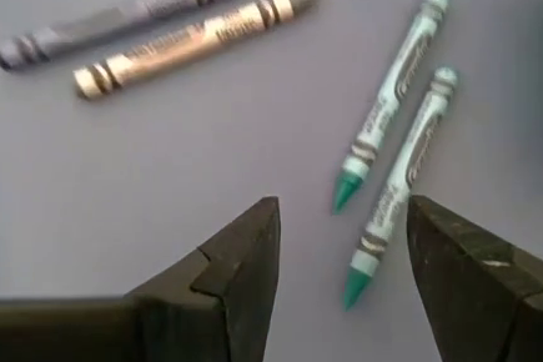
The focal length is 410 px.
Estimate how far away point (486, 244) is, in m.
0.07
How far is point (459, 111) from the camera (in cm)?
15.1
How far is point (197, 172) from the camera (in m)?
0.14
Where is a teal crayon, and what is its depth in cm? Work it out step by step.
Pixel: (375, 241)
Endpoints: (345, 306), (451, 70)
Size in pixels = √((451 − 345)² + (306 − 70)²) = 259 px
True size ≈ 9.0 cm
Depth = focal length × true size ÷ size in pixels = 410 × 9.0 ÷ 259 = 14.2 cm
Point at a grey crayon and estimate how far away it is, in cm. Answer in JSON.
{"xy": [33, 48], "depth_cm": 14.0}
